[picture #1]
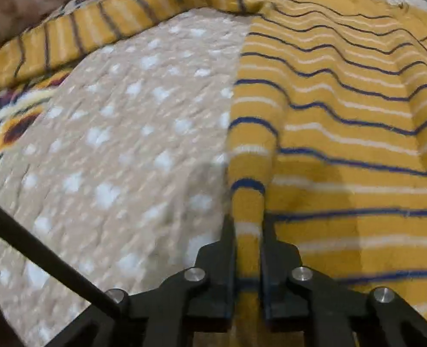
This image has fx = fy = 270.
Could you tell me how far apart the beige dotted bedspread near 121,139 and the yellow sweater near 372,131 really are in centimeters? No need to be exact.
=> 18 cm.
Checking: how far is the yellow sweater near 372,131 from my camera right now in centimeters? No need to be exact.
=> 17 cm.
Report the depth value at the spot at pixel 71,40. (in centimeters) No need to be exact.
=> 25 cm.
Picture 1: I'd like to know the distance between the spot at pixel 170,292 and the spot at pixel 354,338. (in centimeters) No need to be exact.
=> 5 cm.
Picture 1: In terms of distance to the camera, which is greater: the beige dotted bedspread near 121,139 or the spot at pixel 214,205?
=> The beige dotted bedspread near 121,139.
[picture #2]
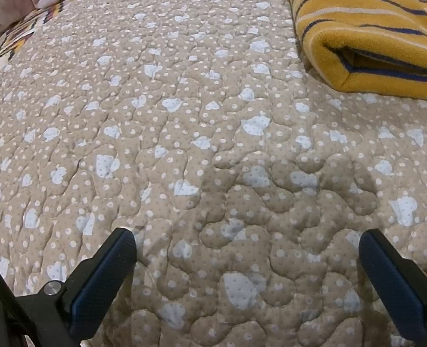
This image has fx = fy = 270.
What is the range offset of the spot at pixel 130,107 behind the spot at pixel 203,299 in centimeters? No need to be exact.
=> 7 cm.
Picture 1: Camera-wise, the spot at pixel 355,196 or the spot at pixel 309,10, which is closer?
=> The spot at pixel 355,196.
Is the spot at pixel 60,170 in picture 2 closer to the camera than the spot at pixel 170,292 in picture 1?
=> No.
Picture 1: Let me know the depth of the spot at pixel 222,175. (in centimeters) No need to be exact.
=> 16 cm.
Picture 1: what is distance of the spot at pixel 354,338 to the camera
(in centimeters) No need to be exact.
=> 5 cm.
